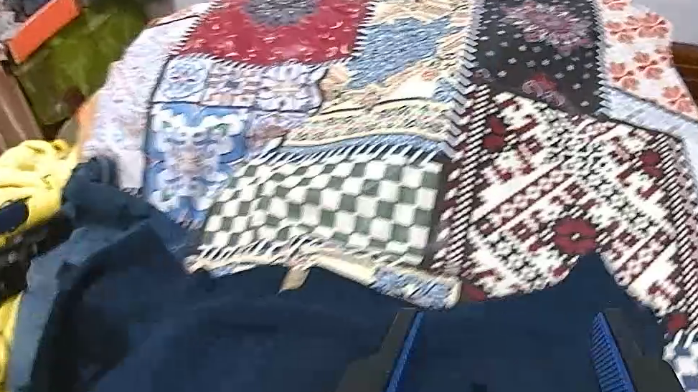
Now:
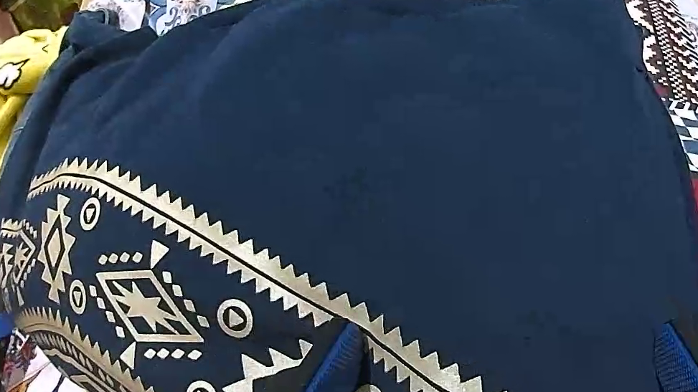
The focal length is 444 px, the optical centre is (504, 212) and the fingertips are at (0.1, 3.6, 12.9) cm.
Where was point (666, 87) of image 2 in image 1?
[682, 314]
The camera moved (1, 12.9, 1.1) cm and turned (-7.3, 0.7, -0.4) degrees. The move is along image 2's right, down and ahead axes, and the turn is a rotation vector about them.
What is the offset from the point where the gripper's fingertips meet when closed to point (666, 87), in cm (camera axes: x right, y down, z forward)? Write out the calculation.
In image 1: (682, 314)
Lens distortion: too large to triangulate
Depth by eye ≈ 30.2 cm
Right of the camera ≈ 11.9 cm
Down from the camera ≈ -9.3 cm
From the fingertips = (right, down, depth) - fingertips = (11.9, -9.3, 30.2) - (0.1, 3.6, 12.9) = (11.8, -12.9, 17.3) cm
Would closing now pinch that exact spot? no
